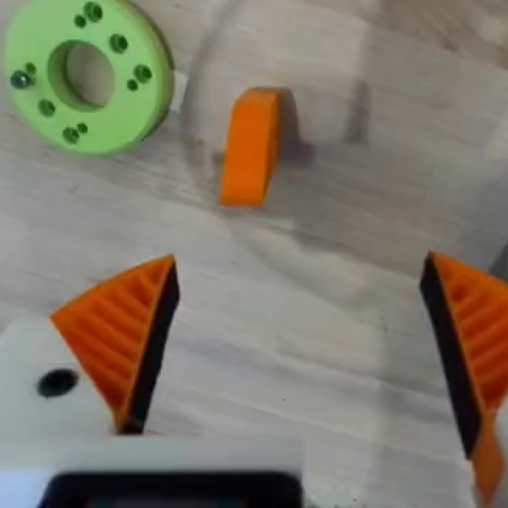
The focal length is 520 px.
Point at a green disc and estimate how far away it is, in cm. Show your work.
Position in the image: (54, 23)
Opposite edges: (6, 76), (171, 76)
Size in pixels = 171 - 6 = 165 px
True size ~ 8.9 cm
Distance from the camera = focal length * true size / size in pixels = 520 * 8.9 / 165 = 28.0 cm
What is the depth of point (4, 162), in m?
0.327
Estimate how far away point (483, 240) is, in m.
0.333
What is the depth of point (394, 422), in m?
0.400
